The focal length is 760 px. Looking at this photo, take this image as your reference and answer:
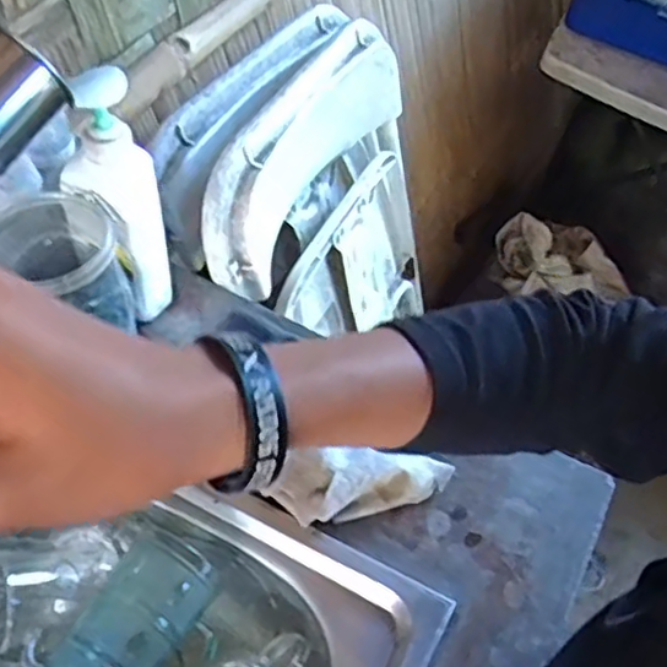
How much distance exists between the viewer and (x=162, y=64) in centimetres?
81.5

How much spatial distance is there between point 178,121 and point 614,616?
0.626m

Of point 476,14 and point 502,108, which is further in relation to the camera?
point 502,108

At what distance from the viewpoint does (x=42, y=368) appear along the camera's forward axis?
221 millimetres

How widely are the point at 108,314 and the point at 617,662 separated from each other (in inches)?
17.95

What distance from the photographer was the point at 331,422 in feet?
0.948

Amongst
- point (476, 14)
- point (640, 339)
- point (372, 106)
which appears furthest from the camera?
point (476, 14)

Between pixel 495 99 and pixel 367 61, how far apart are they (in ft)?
2.603

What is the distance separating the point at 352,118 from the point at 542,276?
2.402ft

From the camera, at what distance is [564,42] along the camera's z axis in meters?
1.489

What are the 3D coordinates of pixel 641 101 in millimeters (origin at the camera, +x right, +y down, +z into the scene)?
(596, -450, 1409)

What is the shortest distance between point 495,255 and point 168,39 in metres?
0.993

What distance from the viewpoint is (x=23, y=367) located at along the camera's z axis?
0.218 meters

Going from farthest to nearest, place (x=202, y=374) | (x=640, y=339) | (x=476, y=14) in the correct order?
1. (x=476, y=14)
2. (x=640, y=339)
3. (x=202, y=374)

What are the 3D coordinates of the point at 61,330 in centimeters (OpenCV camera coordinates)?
(-8.0, -0.1, 23.4)

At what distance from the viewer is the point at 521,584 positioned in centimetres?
59.2

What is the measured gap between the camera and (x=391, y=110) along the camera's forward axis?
1032 mm

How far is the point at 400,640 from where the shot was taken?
56.5 cm

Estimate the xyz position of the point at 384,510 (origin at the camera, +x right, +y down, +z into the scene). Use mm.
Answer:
(42, 143, 621)

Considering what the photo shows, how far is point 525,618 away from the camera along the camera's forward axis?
0.574 meters

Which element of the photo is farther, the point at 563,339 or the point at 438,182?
the point at 438,182

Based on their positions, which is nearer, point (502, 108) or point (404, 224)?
point (404, 224)

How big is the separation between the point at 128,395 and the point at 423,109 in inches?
51.16
